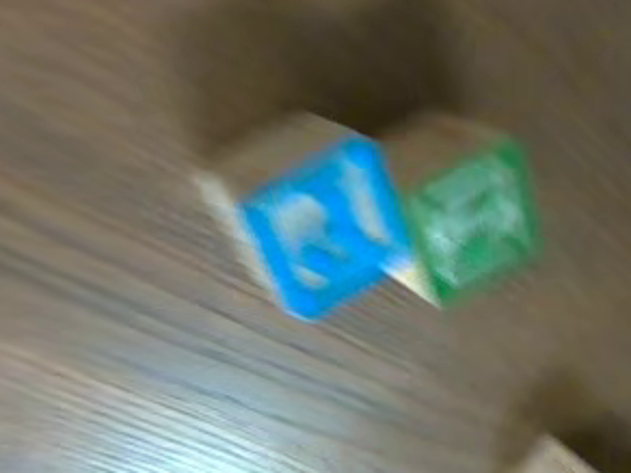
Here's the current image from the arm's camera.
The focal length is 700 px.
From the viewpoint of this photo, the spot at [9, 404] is 159 mm away.
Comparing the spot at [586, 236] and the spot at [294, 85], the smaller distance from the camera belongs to the spot at [294, 85].
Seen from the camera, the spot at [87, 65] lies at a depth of 145 mm.
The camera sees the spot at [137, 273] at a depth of 162 mm.
